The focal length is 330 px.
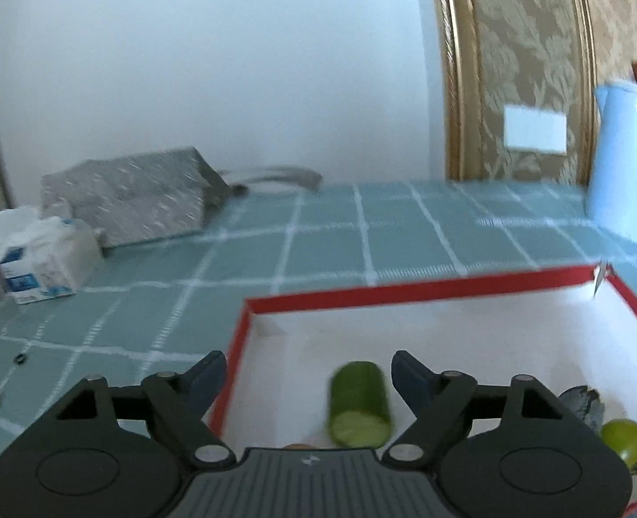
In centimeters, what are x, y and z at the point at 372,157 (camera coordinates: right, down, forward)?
(11.6, -21.8, 68.1)

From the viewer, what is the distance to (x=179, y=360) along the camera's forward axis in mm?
230

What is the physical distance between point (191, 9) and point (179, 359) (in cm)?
69.8

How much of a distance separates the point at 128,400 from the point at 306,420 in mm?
122

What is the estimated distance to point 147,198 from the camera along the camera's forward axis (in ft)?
1.362

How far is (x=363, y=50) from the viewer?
0.575 m

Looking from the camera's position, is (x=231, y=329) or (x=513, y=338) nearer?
(x=513, y=338)

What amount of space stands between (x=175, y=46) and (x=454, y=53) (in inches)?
22.23

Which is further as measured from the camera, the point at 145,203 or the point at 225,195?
the point at 225,195

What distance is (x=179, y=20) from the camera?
53.0 cm

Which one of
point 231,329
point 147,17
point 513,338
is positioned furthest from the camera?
point 147,17

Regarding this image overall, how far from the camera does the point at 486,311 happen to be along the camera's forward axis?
0.753 ft

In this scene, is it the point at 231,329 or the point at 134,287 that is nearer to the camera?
the point at 231,329

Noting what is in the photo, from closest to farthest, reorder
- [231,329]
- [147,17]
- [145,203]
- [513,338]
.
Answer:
[513,338] → [231,329] → [145,203] → [147,17]

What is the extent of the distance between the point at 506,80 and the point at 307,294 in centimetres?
60.1

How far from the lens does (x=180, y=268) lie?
0.354 metres

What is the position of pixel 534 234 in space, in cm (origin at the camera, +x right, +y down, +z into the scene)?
(27.1, -3.4, 35.2)

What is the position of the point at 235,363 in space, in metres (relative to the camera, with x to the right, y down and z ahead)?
(-0.051, 0.064, 0.192)

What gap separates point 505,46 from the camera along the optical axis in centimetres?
47.1

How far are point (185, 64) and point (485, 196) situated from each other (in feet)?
2.111

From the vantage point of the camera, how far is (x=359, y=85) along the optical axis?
24.03 inches

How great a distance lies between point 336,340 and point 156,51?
0.718 m

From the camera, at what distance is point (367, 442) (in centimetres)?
14.5
